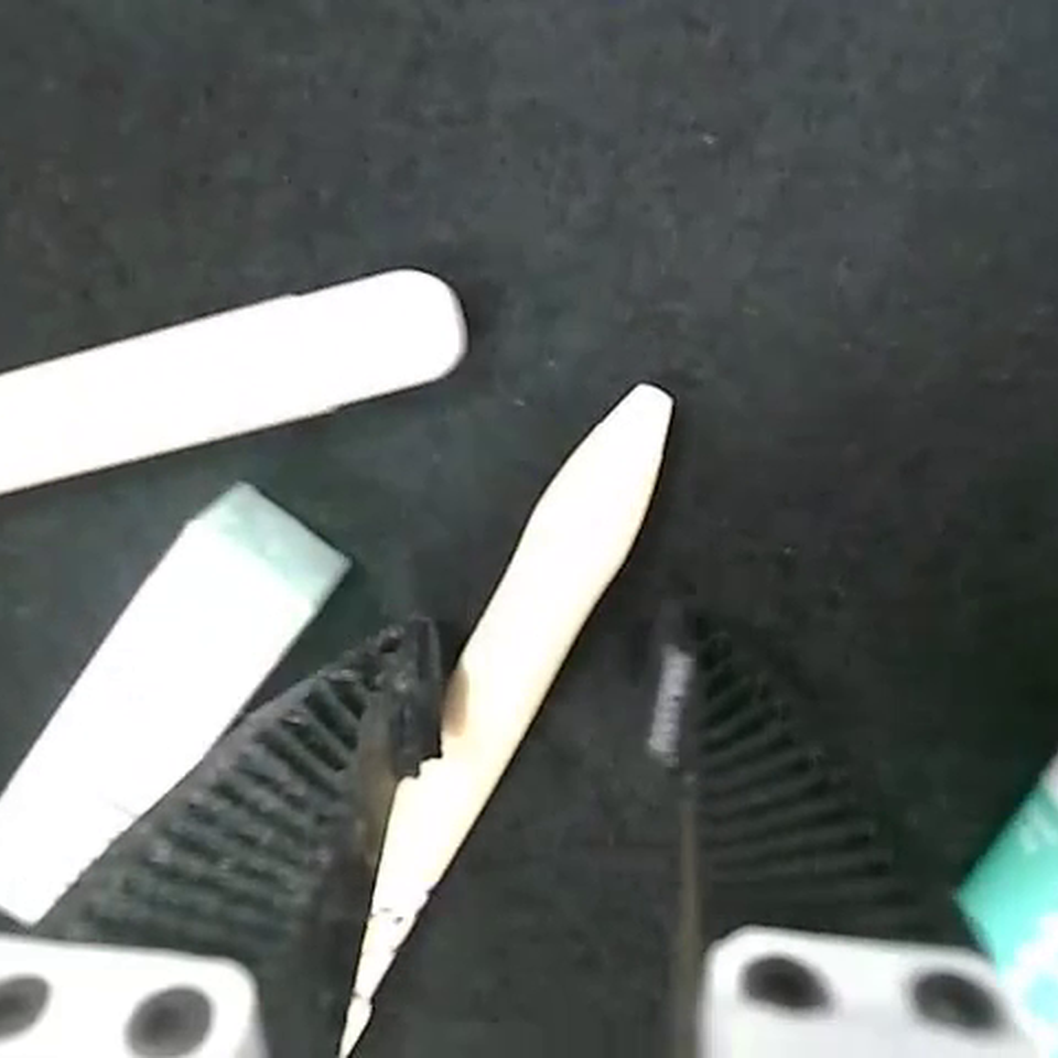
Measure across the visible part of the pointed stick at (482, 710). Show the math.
Physical size ≈ 1.1 cm
Edge pixels: (448, 693), (525, 732)
Apparent size = sqrt((525 - 448)^2 + (732 - 693)^2) = 86 px
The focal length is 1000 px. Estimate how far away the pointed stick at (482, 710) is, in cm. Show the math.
Depth = focal length * physical size / apparent size = 1000 * 1.1 / 86 = 12.8 cm
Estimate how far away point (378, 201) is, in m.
0.110
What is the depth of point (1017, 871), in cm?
11.5
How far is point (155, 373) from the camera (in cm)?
11.7
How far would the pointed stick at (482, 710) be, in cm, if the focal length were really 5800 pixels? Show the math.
Depth = focal length * physical size / apparent size = 5800 * 1.1 / 86 = 74.2 cm
